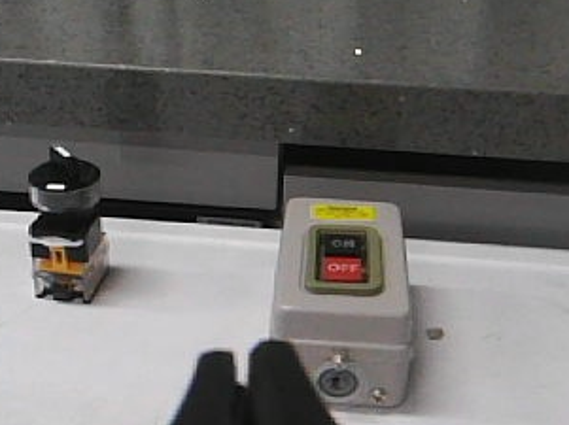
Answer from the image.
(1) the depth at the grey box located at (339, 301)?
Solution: 38.3 cm.
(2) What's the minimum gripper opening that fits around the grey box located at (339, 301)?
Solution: 5.8 cm.
